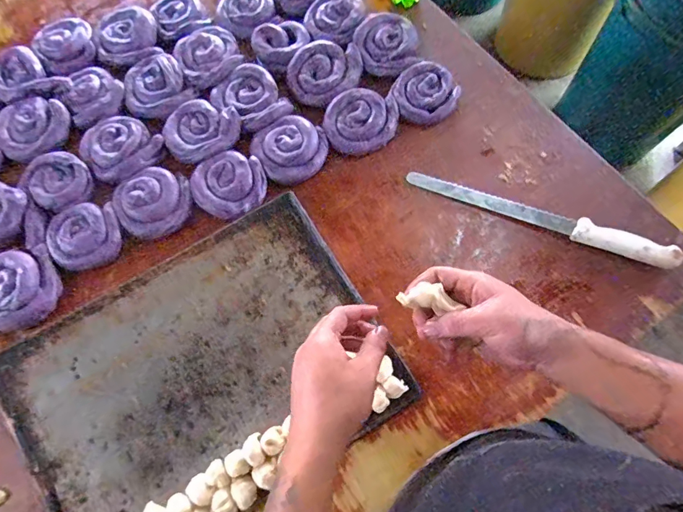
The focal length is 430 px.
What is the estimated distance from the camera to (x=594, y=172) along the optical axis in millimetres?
652

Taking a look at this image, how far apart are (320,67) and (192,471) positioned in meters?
0.628

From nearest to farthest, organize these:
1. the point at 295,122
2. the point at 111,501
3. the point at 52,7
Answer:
the point at 111,501 < the point at 295,122 < the point at 52,7

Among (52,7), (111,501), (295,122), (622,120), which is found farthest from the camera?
(622,120)

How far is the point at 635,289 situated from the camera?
0.582 metres

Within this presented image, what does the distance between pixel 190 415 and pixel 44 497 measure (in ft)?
0.601

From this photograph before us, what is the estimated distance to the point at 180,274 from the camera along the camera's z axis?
0.587 meters

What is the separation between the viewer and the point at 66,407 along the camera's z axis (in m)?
0.528

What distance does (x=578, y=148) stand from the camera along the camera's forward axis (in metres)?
0.663

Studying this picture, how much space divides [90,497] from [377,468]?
1.102 feet

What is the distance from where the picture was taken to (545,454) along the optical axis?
12.32 inches

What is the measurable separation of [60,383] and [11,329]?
0.118 m

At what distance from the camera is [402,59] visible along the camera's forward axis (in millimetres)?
736

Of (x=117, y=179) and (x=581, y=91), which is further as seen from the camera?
(x=581, y=91)

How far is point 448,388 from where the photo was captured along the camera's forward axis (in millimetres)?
549

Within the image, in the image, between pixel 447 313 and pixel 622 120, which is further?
pixel 622 120

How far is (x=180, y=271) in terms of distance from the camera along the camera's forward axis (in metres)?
0.589

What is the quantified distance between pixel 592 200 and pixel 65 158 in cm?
81.4

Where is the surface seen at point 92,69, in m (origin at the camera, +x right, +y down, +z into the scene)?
(-0.428, -0.320, 0.735)

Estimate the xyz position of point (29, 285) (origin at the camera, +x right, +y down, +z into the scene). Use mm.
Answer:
(-429, 41, 588)

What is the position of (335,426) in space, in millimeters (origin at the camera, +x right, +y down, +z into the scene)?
(-6, 149, 375)

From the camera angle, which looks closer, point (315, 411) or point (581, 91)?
point (315, 411)

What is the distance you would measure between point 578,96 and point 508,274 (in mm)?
1414
